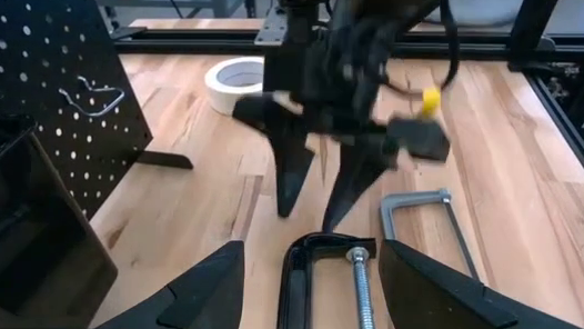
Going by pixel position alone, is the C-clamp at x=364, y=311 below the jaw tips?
Yes
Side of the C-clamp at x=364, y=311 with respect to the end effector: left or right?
Right
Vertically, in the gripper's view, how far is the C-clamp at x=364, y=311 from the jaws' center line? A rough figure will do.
12 cm down
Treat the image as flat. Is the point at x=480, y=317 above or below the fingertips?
Below
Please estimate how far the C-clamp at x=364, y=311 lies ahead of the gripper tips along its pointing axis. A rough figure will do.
~14 cm
